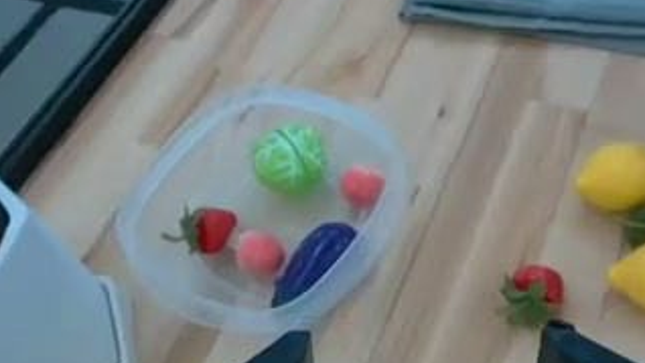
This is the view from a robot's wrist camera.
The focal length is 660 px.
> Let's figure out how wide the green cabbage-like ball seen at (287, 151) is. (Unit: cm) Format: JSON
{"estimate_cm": 4.7}
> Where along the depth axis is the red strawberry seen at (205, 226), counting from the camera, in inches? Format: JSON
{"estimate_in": 17.0}
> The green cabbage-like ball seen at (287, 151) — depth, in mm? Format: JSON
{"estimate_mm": 435}
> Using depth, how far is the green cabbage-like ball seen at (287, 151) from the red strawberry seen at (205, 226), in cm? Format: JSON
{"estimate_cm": 7.3}
